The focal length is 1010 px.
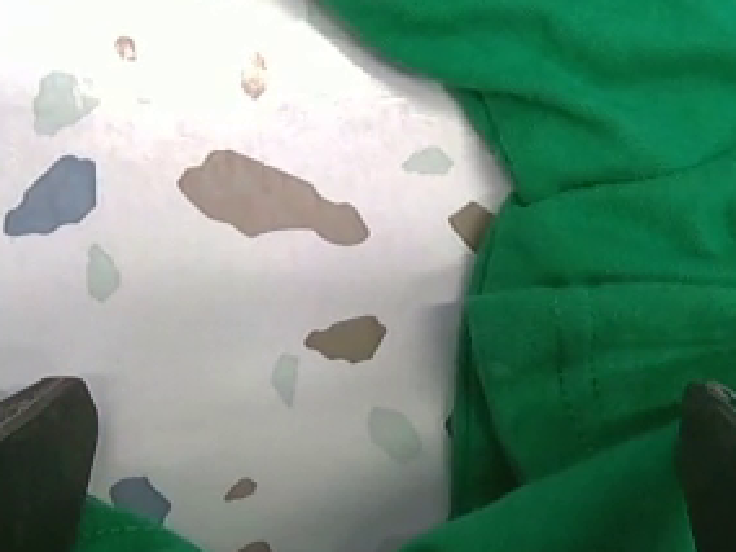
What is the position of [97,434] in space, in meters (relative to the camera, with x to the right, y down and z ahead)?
(-0.040, 0.023, 0.155)

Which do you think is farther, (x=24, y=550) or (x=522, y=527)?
(x=522, y=527)

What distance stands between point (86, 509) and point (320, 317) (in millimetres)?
46

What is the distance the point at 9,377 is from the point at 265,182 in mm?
49

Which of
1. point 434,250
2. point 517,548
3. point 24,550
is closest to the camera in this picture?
point 24,550

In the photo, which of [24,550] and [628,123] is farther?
[628,123]

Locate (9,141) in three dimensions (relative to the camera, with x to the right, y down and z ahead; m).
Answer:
(-0.054, -0.020, 0.154)

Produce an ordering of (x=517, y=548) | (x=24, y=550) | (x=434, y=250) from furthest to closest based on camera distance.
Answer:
(x=434, y=250)
(x=517, y=548)
(x=24, y=550)

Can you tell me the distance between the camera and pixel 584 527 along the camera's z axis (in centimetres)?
15.3

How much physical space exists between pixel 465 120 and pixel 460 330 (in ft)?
0.119

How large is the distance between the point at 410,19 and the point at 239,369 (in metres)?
0.063

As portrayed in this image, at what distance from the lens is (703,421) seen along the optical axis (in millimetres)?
136

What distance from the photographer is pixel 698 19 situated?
17.5 centimetres

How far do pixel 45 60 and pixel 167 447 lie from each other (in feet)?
0.204

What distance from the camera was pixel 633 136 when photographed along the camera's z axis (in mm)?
169

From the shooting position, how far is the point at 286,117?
165 mm

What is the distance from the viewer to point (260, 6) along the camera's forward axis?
16.4 centimetres

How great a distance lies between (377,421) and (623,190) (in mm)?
57

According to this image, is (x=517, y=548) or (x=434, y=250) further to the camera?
(x=434, y=250)

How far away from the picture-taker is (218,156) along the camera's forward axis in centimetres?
16.3

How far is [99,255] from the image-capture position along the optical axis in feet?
0.520

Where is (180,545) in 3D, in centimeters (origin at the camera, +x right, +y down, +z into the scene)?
(-2.8, 4.1, 15.7)

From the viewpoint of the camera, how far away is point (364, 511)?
0.171m
